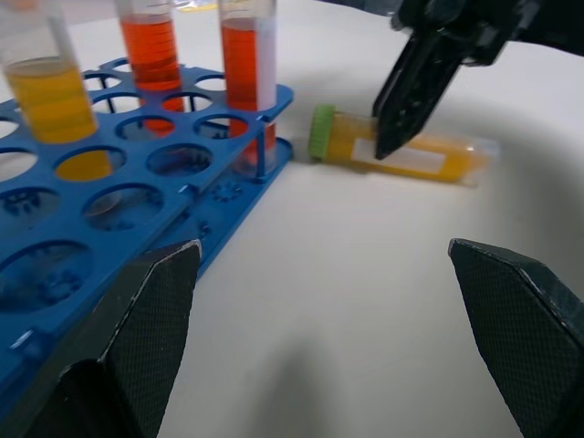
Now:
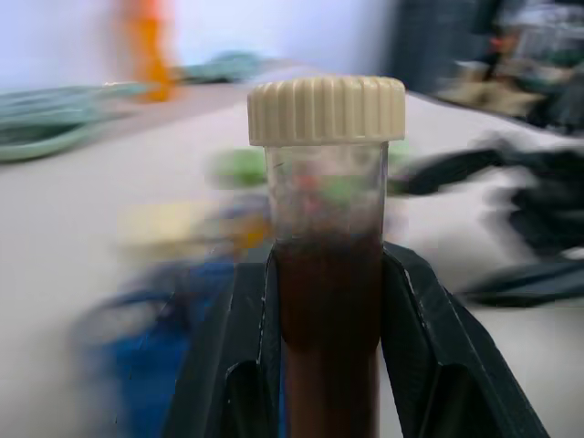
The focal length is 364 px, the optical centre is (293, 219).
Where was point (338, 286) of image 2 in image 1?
moved
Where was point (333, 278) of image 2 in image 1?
moved
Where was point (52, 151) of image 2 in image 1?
out of view
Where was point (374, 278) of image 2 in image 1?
on the gripper
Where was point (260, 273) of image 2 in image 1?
on the gripper
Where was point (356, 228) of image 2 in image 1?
moved
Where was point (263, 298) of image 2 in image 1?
on the gripper
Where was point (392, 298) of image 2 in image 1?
on the gripper
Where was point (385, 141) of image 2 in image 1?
moved
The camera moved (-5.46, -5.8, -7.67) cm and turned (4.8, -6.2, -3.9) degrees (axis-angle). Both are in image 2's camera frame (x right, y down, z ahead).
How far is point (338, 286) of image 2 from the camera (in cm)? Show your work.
Match in image 1: it moved, so can't triangulate
Depth by eye ≈ 7.9 cm
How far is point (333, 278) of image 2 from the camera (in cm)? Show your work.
Match in image 1: it moved, so can't triangulate
Depth by eye ≈ 7.8 cm
